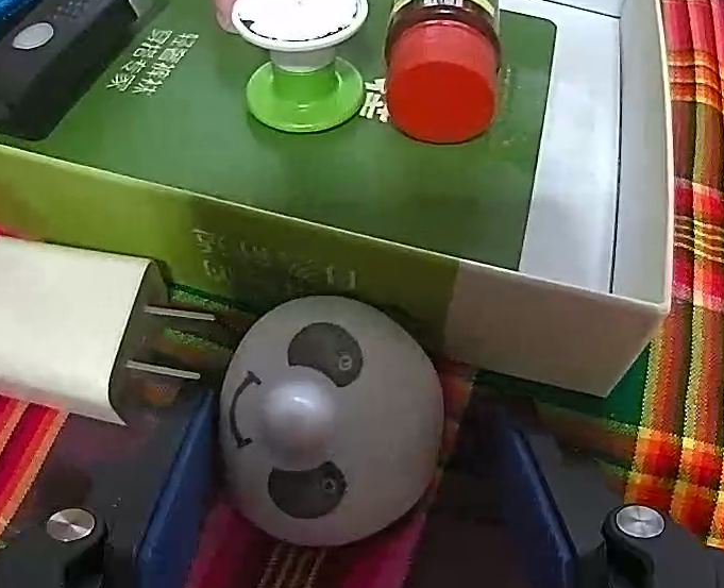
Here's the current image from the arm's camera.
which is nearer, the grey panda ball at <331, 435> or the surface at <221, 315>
The grey panda ball at <331, 435>.
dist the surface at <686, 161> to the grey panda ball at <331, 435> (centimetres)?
Roughly 13.0 centimetres.
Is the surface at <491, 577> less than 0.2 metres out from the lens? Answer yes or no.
Yes.
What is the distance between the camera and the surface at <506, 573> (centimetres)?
Roughly 11.1 centimetres.
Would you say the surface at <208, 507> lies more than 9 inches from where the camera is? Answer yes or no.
No.
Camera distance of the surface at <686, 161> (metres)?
Roughly 0.166 metres.
